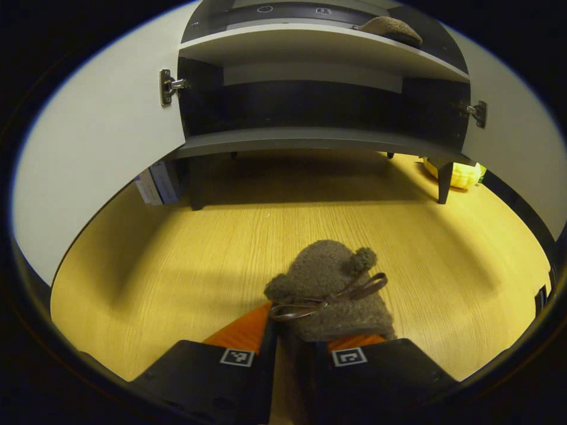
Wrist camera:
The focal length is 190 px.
Checking the lowest shelf at (318, 138) against the brown fuzzy shoe at (329, 289), the one with less depth is the brown fuzzy shoe.
Checking the wood floor at (152, 265) against point (323, 330), the one with less depth is point (323, 330).
Checking point (224, 319) against point (134, 256), the one with less depth is point (224, 319).
Checking point (308, 221) against point (319, 346), the one with less depth is point (319, 346).
Checking point (432, 157) against point (344, 264), the one with less depth is point (344, 264).
Measured point to point, the brown fuzzy shoe at (329, 289) and point (344, 264) are 3 cm apart.
